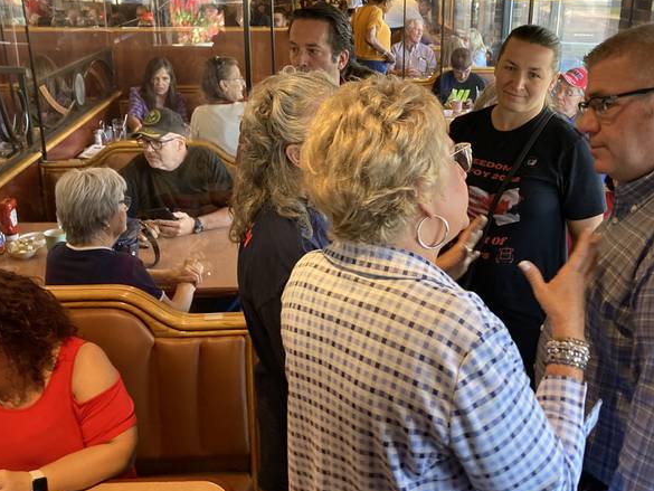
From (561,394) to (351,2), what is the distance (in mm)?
9964

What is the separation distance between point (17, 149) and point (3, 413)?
2.42 meters

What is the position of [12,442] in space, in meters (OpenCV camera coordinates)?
(-0.70, 0.44, 1.58)

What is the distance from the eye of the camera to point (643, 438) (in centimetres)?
105

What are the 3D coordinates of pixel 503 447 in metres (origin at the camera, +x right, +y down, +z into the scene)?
(0.23, 0.26, 0.86)

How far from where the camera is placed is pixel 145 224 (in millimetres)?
2867

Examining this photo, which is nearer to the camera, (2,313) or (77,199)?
(2,313)

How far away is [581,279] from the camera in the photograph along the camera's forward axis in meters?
1.12

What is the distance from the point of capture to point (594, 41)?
5149mm

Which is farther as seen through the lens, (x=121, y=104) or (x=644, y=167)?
(x=121, y=104)

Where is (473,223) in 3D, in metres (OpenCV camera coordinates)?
(0.41, -0.06, 1.86)

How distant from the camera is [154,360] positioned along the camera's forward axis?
1.90 meters

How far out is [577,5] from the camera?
5582 mm

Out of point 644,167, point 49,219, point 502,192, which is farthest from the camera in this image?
point 49,219

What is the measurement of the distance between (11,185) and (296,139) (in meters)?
2.42

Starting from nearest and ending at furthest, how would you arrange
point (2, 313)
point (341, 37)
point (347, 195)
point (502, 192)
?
point (347, 195), point (2, 313), point (502, 192), point (341, 37)

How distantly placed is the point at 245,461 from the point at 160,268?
0.90 metres

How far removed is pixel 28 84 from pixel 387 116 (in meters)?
4.00

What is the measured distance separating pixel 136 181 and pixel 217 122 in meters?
0.87

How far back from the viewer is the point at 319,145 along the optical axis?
0.98m

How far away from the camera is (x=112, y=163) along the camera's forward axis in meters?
3.57

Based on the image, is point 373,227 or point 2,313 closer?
point 373,227

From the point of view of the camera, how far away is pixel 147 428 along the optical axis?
196cm
